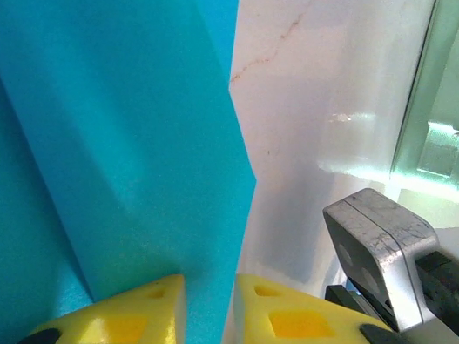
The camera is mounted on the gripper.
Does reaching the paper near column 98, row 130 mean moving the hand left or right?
left

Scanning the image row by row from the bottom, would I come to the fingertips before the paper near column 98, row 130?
yes

